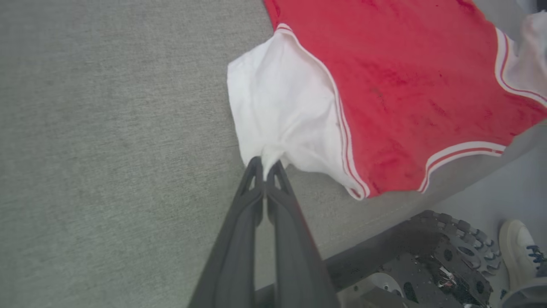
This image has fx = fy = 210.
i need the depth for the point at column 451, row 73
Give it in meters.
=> The camera is 0.229 m from the point at column 451, row 73.
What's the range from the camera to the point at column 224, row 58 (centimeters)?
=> Close to 17.3 cm.
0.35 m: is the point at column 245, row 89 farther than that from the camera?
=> no
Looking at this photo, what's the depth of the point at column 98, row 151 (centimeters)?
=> About 13.7 cm.
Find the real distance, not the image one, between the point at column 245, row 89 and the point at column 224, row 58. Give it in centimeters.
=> About 4.3 cm apart.
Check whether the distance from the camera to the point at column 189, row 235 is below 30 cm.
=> yes
